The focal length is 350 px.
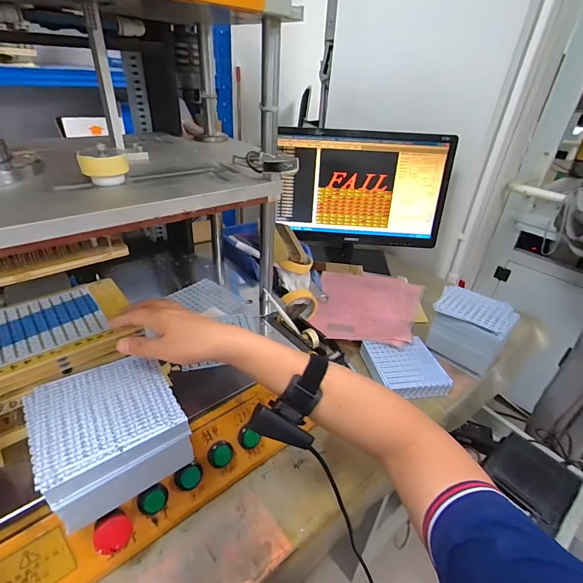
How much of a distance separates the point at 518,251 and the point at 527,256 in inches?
1.77

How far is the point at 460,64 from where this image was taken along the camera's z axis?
840 millimetres

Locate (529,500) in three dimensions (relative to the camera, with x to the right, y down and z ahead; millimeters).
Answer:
(395, 347, 582)

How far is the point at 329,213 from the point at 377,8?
582 millimetres

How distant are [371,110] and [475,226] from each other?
46.9cm

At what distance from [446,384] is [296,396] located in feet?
1.135

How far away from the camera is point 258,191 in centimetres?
43.5

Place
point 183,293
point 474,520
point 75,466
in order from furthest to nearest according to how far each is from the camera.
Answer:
point 183,293, point 75,466, point 474,520

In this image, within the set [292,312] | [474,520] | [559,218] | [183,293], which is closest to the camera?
[474,520]

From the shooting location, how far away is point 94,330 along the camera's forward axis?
43.9cm

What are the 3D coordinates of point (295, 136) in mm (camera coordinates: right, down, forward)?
(10, -378, 854)

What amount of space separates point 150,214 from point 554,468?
2.542 ft

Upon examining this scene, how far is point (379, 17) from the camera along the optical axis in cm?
95.6

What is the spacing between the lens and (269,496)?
1.485 ft

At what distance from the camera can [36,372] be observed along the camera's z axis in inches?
15.75

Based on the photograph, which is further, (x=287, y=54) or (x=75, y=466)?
(x=287, y=54)

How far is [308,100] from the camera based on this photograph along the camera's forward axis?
6.924 feet

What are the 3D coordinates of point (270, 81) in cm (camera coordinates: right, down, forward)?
(-2.9, -28.5, 47.6)

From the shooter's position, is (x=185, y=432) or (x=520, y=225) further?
(x=520, y=225)

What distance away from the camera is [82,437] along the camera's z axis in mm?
327

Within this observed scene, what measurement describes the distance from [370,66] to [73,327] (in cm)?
104.2

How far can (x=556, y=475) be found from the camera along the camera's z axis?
2.025 feet

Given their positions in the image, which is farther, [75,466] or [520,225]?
[520,225]
